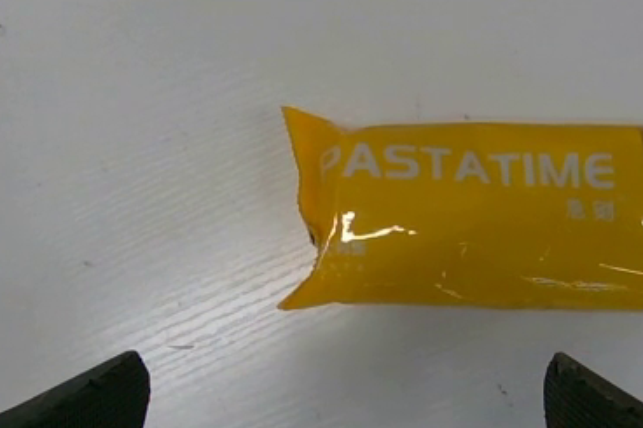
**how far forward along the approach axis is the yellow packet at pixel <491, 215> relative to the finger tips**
4.7 in.

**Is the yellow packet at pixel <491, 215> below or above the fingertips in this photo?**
Above.

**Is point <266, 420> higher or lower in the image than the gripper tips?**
Lower.

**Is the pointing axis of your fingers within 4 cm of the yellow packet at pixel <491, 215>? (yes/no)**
No.

